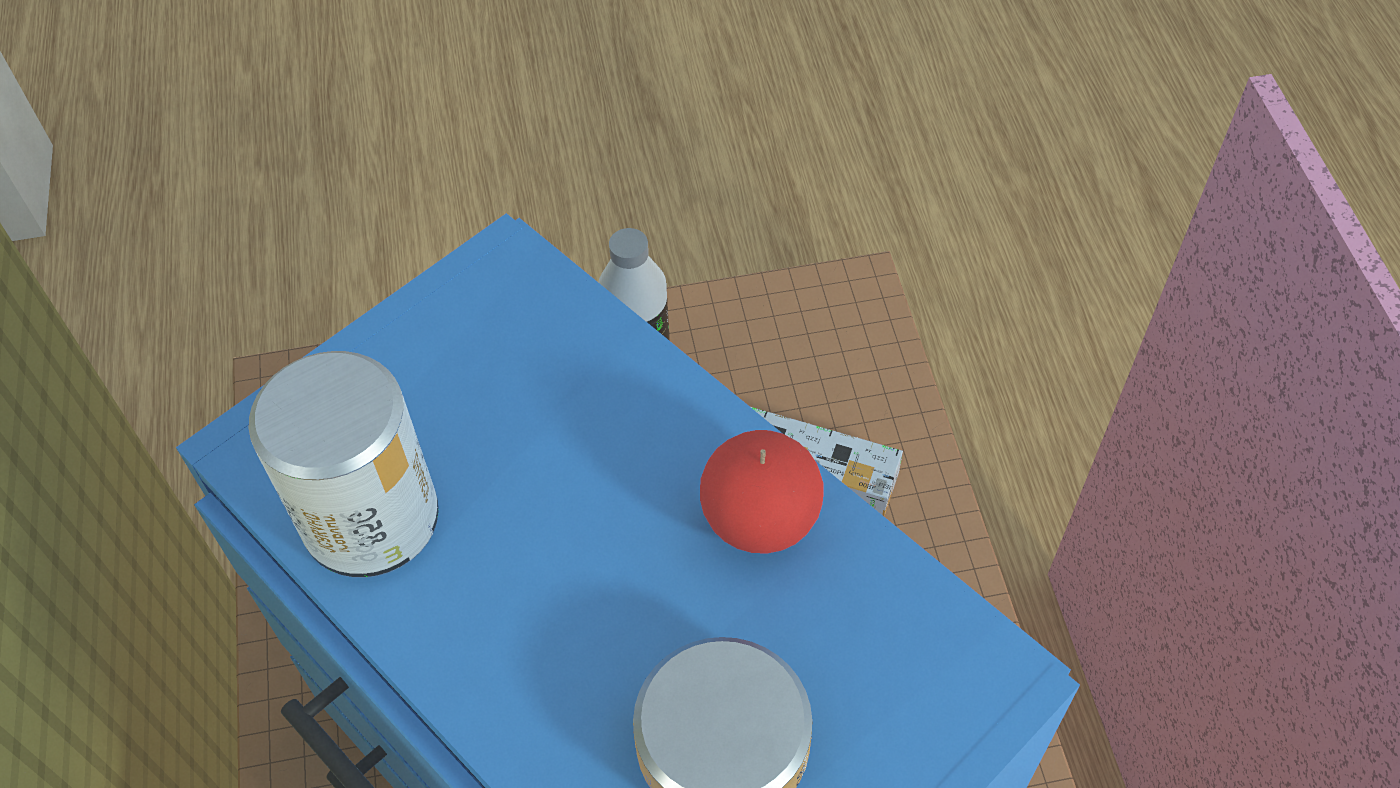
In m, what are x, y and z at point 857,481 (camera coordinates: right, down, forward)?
(0.125, 0.069, 1.131)

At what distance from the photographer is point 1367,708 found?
120.6cm

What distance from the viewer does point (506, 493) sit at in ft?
2.575

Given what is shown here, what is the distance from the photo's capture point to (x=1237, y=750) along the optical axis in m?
1.477

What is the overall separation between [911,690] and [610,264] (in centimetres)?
50.4

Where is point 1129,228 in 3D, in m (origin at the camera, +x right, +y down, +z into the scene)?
(0.706, -0.272, 2.350)

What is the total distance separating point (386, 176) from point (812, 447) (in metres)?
1.496

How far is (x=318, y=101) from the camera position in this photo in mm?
2547

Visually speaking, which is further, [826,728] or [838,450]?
[838,450]

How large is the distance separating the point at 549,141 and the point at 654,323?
140.4 centimetres

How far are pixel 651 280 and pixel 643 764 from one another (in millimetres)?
523

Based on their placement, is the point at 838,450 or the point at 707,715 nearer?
the point at 707,715

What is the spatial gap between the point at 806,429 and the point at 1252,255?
44.7 cm

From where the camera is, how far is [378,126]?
2510 mm

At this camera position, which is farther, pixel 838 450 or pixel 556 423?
pixel 838 450

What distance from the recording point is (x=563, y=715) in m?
0.713

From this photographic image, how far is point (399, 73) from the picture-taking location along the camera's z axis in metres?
2.583

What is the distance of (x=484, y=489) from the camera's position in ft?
2.581

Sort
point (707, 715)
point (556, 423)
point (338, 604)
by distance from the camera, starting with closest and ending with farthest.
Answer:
point (707, 715) → point (338, 604) → point (556, 423)

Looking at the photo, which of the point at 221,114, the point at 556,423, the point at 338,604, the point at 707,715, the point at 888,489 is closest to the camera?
the point at 707,715

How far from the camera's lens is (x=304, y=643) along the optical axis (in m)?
0.828

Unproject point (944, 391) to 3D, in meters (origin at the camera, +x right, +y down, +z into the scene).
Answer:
(0.372, -0.004, 2.176)

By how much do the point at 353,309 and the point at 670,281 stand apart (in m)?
0.509
